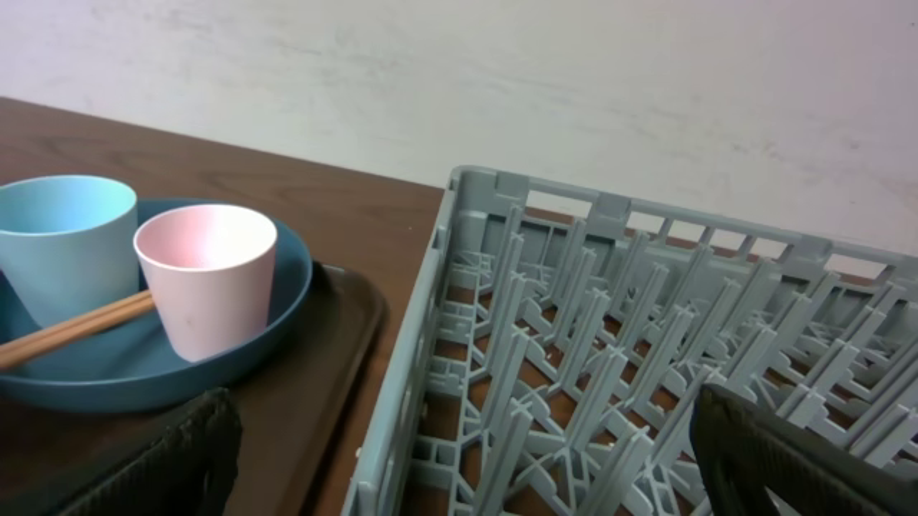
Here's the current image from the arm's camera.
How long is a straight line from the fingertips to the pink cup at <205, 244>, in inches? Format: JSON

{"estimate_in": 10.7}

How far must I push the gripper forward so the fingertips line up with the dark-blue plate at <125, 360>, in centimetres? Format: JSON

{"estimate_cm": 16.1}

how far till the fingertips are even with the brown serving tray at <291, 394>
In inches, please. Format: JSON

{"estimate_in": 6.2}

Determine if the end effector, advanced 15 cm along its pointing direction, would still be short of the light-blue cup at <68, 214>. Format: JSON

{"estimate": true}

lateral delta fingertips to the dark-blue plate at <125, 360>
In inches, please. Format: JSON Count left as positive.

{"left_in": 8.1}

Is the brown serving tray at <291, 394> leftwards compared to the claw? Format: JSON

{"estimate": true}

